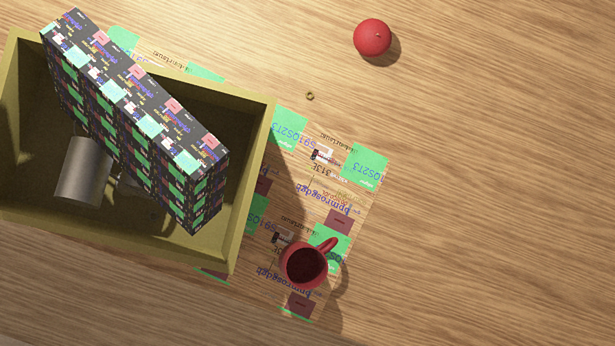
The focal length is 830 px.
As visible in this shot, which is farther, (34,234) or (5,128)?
(34,234)

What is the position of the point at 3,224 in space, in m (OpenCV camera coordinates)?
(-0.731, 0.124, 1.989)

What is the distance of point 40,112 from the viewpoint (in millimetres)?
1350

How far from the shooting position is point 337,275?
142.0cm

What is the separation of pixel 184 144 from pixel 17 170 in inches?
18.96

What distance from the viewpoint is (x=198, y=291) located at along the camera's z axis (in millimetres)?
2052

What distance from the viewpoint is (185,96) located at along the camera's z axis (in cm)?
137.6

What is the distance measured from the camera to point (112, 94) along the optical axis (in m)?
1.000

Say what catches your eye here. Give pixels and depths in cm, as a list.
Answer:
- mug (84, 174): 118.7 cm
- box (136, 121): 99.2 cm

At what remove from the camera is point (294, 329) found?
2.085 meters

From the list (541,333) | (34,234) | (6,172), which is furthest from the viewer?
(34,234)

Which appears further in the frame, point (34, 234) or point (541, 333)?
point (34, 234)

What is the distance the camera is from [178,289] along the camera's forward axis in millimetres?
2046

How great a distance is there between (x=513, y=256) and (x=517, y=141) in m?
0.203

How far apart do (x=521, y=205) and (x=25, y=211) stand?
83.2 cm

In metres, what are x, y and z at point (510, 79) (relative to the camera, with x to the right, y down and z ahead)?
(0.359, -0.165, 1.466)

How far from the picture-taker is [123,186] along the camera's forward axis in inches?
50.56

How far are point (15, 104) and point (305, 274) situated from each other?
541mm
